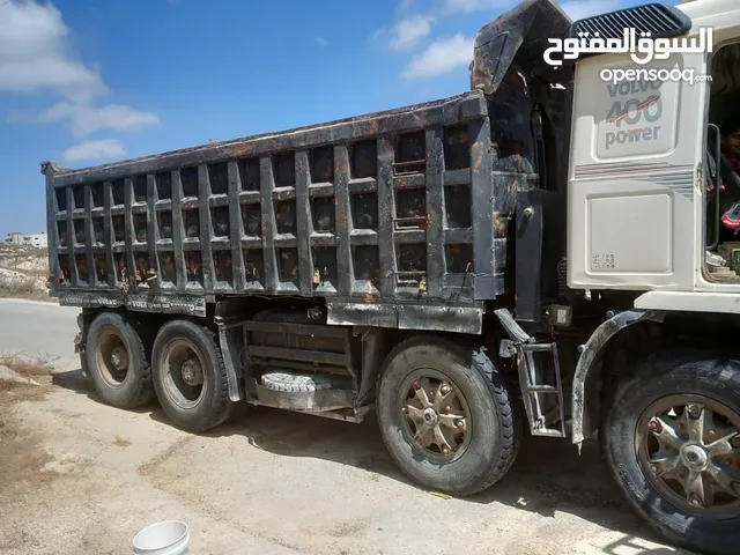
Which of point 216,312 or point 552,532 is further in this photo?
point 216,312

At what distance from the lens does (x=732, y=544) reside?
324cm

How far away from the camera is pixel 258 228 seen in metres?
5.52

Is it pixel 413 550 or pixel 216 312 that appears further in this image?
pixel 216 312

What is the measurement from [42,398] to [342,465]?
4.53 meters

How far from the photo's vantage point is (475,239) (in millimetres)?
4090

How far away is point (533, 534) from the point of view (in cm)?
382

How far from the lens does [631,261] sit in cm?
355

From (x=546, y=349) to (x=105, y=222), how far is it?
5.21 metres

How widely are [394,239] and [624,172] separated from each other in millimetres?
1638

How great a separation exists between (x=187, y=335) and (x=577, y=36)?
4.45 m

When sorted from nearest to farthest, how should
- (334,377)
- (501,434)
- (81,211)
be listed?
(501,434) < (334,377) < (81,211)

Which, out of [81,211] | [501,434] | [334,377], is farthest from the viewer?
[81,211]

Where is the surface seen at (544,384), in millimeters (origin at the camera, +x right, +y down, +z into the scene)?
(1152, 708, 4102)

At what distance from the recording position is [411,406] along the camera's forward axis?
4.59 metres

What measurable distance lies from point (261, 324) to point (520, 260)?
2.59 metres

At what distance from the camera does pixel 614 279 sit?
363 cm

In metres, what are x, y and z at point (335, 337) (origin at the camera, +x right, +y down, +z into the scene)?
(-0.28, 0.49, 5.11)

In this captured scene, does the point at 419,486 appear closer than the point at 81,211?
Yes

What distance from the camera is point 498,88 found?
417 centimetres

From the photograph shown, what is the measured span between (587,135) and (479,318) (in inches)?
52.1

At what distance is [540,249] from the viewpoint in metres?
4.04

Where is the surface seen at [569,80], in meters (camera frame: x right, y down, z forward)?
(1.43, -1.41, 4.45)
